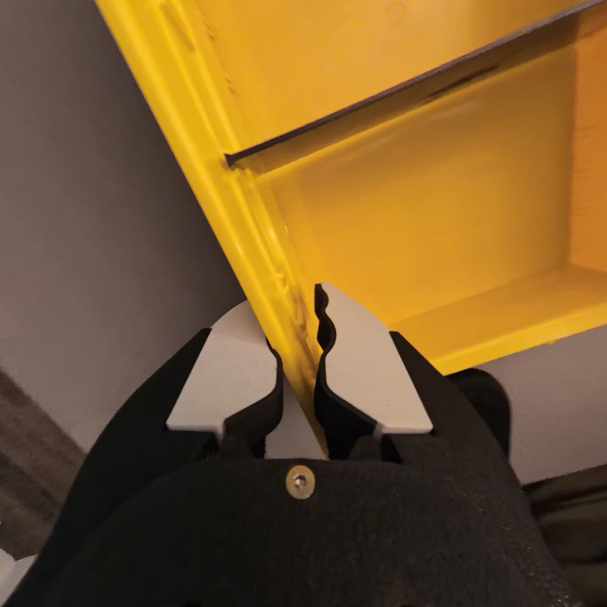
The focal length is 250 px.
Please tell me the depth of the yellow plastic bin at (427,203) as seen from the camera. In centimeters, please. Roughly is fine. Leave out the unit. 17
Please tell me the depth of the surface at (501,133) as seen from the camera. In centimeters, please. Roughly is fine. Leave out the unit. 15
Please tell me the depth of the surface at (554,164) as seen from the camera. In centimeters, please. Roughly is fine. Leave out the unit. 16
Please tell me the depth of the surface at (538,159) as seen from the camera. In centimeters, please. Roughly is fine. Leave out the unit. 16
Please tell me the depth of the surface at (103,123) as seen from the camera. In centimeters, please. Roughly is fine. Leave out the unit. 14
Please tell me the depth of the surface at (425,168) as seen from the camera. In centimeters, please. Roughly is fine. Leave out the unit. 16
